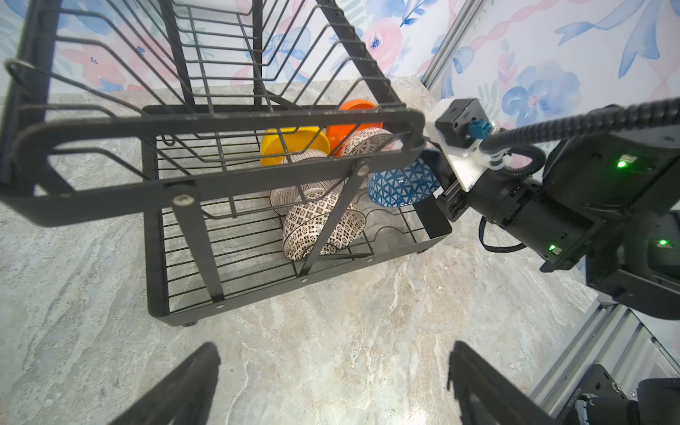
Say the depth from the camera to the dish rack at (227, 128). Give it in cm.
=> Roughly 9.3 cm.
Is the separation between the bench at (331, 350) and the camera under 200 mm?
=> No.
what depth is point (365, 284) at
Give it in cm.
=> Roughly 37.6 cm.
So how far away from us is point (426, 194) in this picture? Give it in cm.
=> Roughly 37.2 cm.
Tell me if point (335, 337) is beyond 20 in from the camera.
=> No.
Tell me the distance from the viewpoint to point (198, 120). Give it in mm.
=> Roughly 86 mm.
